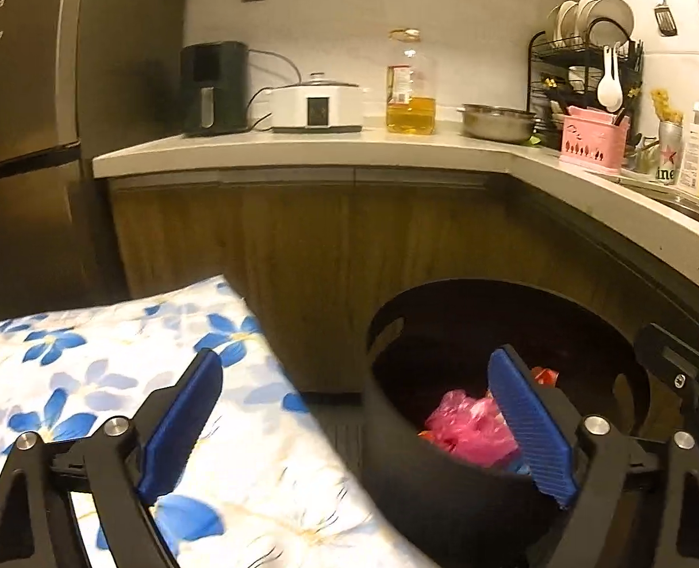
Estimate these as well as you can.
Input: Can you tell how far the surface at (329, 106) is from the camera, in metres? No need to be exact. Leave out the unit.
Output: 0.86
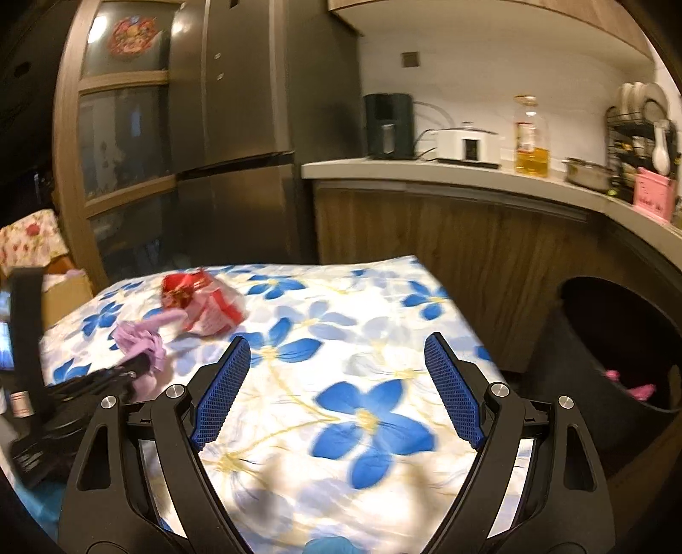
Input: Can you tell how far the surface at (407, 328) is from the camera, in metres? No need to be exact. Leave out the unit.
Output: 0.30
